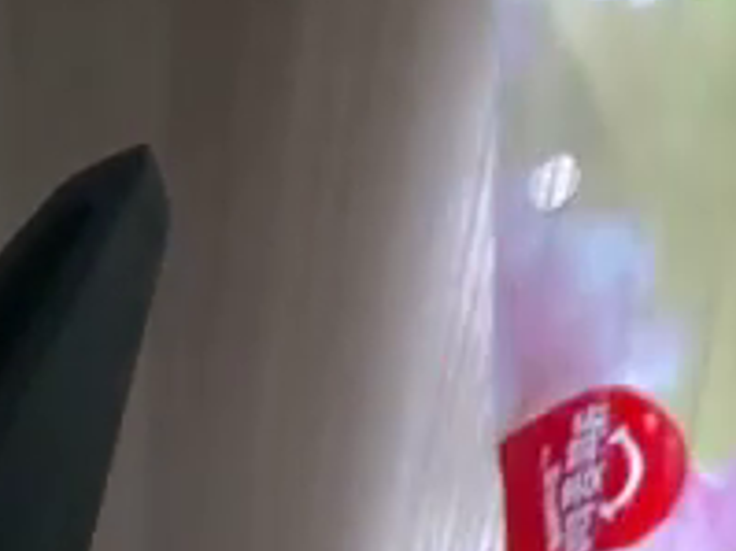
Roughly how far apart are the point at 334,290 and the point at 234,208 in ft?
0.14

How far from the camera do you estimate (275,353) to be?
0.44 m

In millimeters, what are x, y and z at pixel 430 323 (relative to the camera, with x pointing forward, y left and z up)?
(408, -22, -16)

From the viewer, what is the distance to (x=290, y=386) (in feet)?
1.47

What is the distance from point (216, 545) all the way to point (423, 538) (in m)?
0.10

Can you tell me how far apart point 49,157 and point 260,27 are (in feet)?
0.34

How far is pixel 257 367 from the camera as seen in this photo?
1.484 feet

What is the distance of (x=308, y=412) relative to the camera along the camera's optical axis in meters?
0.45

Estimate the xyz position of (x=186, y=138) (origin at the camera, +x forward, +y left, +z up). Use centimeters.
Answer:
(41.9, 5.9, 4.7)

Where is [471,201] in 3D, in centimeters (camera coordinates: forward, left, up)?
(37.8, -3.3, 2.4)

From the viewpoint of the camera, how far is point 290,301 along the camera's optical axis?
1.415 feet

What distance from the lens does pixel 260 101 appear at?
1.315 ft

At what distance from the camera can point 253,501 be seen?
0.48 meters

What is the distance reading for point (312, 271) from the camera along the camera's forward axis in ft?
1.38

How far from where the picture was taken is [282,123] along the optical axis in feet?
1.31
